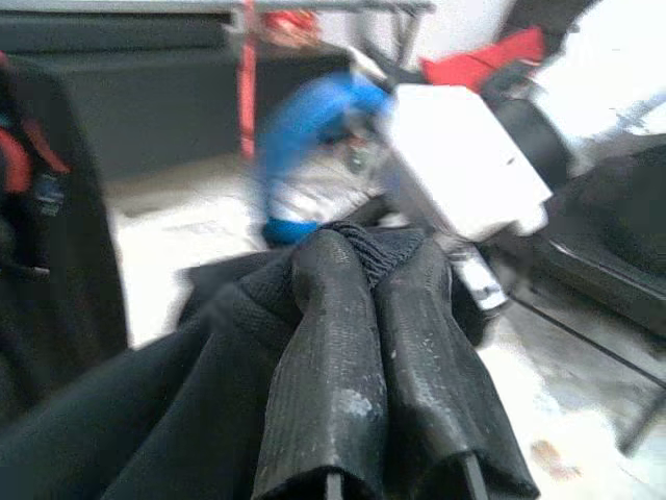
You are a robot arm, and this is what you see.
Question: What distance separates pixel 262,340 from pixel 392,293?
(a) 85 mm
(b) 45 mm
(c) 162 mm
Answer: (b) 45 mm

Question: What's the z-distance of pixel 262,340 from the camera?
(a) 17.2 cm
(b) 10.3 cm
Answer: (b) 10.3 cm

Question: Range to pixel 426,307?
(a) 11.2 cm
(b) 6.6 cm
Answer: (b) 6.6 cm

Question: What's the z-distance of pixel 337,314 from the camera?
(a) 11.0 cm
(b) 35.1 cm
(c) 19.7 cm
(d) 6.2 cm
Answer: (d) 6.2 cm

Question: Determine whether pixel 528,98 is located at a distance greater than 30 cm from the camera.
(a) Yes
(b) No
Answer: (b) No

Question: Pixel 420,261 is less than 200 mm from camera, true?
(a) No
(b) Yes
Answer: (b) Yes

